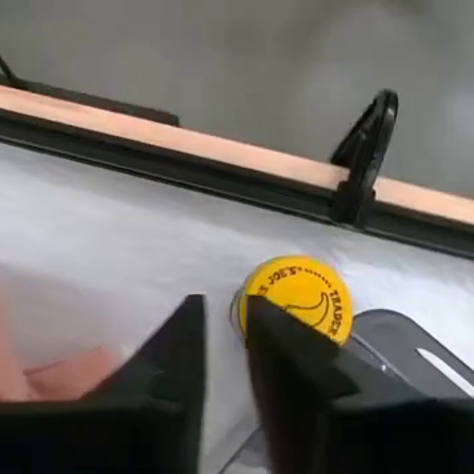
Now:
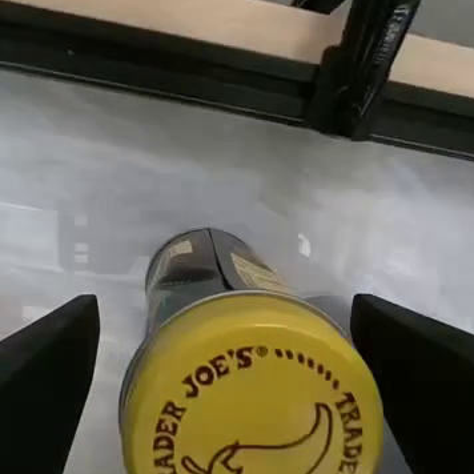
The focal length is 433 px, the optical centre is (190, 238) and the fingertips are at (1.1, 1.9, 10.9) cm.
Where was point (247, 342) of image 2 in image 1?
[294, 264]
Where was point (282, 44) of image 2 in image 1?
[316, 179]
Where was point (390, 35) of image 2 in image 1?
[369, 173]
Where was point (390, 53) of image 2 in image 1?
[370, 182]
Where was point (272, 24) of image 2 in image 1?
[310, 170]
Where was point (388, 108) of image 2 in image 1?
[377, 214]
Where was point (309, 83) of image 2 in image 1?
[331, 199]
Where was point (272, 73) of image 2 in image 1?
[310, 193]
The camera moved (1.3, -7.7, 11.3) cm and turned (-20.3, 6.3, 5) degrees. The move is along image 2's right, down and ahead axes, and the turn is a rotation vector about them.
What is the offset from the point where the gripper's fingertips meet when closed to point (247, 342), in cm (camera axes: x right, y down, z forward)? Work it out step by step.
Match in image 1: (294, 264)
Lens distortion: small
With the camera's turn undone = (294, 264) rotated by (20.3, -6.3, -5) degrees = (243, 100)
Disparity in y = 100 - 342 = -242 px
Pixels from centre = 100 - 238 = -138 px
Depth = (focal length * move down - pixels from centre * move ahead) / disparity = (433 * (-7.7) - (-138) * 11.3) / (-242) = (-3334.1 - (-1559.4)) / (-242) = -1774.7 / (-242) = 7.3 cm
Right of the camera = (x - centre x) * depth / focal length = (247 - 190) * 7.3 / 433 = 1.0 cm
Down from the camera = (y - centre y) * depth / focal length = (342 - 238) * 7.3 / 433 = 1.8 cm
Offset = (right, down, depth) - fingertips = (1.0, 1.8, 7.3) - (1.1, 1.9, 10.9) = (-0.1, -0.1, -3.6) cm
Between the fingers? maybe
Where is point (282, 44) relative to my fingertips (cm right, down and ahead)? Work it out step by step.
Match in image 1: (316, 179)
Lens distortion: small
With the camera's turn undone = (316, 179) rotated by (20.3, -6.3, -5) degrees = (264, 1)
Disparity in y = 1 - 44 = -43 px
Pixels from centre = 1 - 238 = -237 px
Depth = (focal length * move down - pixels from centre * move ahead) / disparity = (433 * (-7.7) - (-237) * 11.3) / (-43) = (-3334.1 - (-2678.1)) / (-43) = -656 / (-43) = 15.3 cm
Right of the camera = (x - centre x) * depth / focal length = (282 - 190) * 15.3 / 433 = 3.3 cm
Down from the camera = (y - centre y) * depth / focal length = (44 - 238) * 15.3 / 433 = -6.9 cm
Offset = (right, down, depth) - fingertips = (3.3, -6.9, 15.3) - (1.1, 1.9, 10.9) = (2.2, -8.8, 4.4) cm
Between the fingers? no
